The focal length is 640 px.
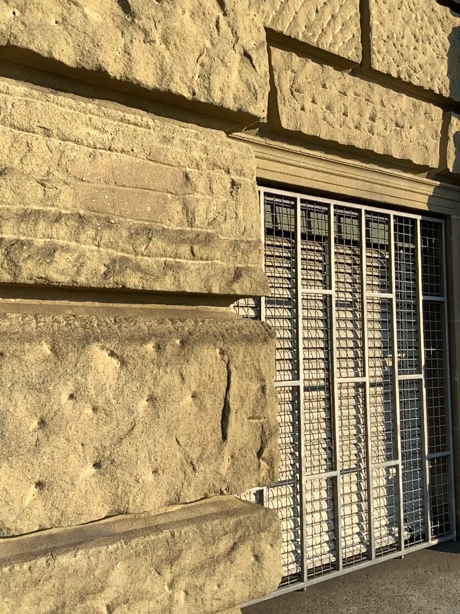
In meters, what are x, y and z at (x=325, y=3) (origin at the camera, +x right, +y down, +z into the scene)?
(0.38, -1.21, 2.51)

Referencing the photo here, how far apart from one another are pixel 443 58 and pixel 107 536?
2.65m

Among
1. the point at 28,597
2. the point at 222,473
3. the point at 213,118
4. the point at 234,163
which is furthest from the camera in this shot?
the point at 213,118

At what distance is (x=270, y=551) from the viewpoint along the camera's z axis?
1717 millimetres

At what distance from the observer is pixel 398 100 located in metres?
2.77

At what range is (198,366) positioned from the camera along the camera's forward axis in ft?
5.22

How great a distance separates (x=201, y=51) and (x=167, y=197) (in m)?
0.42

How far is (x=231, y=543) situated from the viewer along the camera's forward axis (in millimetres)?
1614

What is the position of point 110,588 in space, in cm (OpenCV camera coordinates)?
(-26, 60, 141)

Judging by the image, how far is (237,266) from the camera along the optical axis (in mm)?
1697

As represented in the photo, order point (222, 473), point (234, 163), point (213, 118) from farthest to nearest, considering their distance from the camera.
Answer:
point (213, 118) → point (234, 163) → point (222, 473)

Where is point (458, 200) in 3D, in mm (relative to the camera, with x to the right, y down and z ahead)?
(1108, -517, 3093)

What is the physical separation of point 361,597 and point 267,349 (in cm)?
114

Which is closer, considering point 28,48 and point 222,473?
point 28,48

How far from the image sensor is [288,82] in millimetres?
2362

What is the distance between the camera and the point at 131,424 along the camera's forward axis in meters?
1.47

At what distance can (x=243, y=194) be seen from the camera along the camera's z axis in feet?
5.82

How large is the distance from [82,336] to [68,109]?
53cm

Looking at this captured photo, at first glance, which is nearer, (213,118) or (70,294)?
(70,294)

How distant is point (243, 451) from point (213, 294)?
42 cm

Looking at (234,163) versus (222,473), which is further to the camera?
(234,163)

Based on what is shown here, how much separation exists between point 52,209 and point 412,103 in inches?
78.2

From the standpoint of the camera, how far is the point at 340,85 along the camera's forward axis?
100 inches
